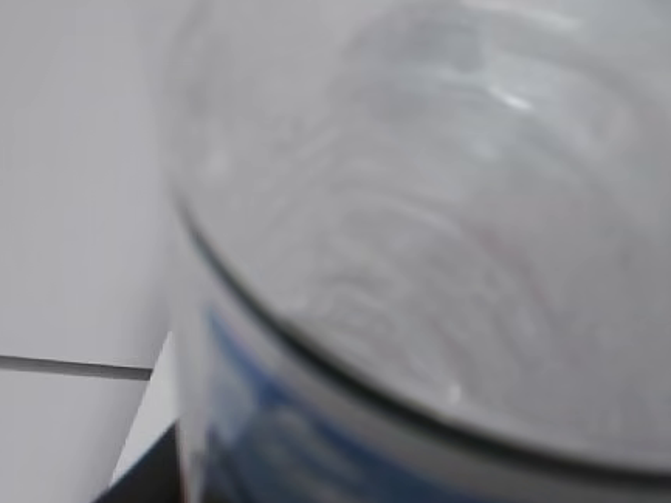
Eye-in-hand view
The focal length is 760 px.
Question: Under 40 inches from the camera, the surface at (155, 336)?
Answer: Yes

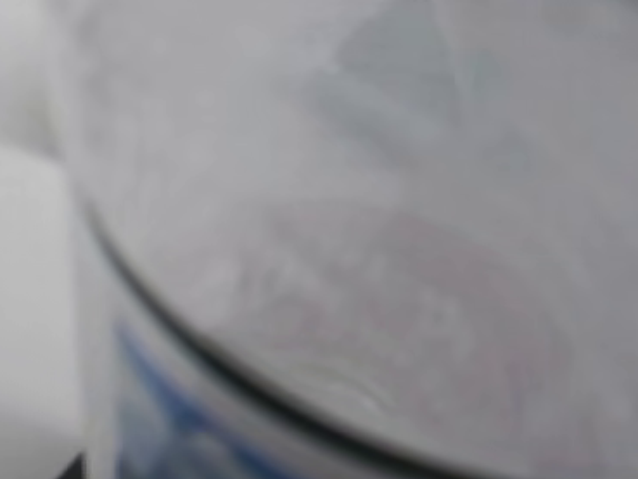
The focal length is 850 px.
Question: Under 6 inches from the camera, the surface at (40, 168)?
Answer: No

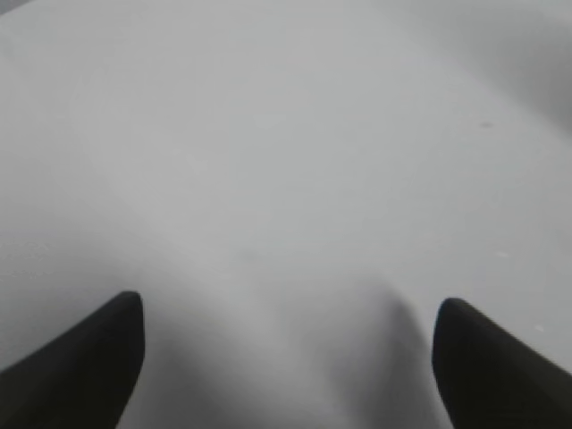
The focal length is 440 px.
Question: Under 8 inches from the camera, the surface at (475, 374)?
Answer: Yes

